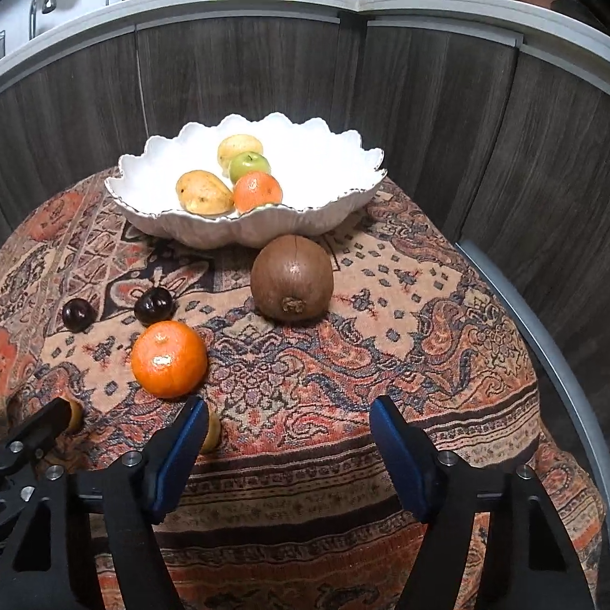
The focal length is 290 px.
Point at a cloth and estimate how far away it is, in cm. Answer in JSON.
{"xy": [293, 517], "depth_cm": 12.5}
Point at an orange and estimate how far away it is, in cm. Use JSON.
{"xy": [168, 356], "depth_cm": 14.5}
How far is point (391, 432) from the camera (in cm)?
8.2
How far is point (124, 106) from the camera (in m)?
0.366
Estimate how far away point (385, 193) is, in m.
0.330
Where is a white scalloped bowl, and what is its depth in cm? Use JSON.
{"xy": [327, 176], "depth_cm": 30.8}
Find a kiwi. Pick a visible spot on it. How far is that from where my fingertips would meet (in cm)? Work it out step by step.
Where the fingertips would meet: at (291, 402), depth ≈ 12.9 cm
Kiwi: at (290, 276), depth ≈ 17.2 cm
Forward = object depth - fingertip depth = 17.2 - 12.9 = 4.3 cm
Right of the fingertips ≈ 0.0 cm
Down from the fingertips ≈ -6.4 cm
Total distance = √(forward² + right² + down²) = √(4.3² + 0.0² + (-6.4)²) = 7.7 cm
